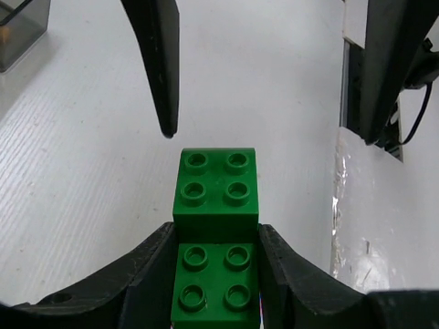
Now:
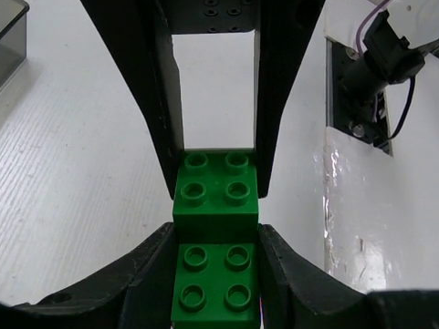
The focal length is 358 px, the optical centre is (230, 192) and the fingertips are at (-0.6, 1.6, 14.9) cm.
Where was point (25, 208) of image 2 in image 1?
[36, 181]
